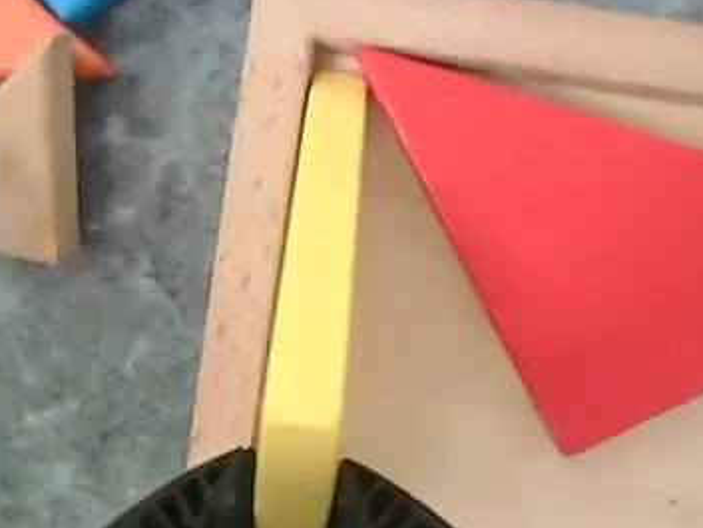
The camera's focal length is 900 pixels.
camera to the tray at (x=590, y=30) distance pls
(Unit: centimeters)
13.4 centimeters.
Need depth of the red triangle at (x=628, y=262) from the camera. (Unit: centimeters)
13.3 centimeters.
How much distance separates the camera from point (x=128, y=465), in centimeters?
15.0 centimeters.
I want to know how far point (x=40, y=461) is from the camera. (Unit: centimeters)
15.1 centimeters.
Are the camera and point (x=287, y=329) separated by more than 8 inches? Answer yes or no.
No.
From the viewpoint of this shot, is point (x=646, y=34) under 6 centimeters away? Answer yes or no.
No.
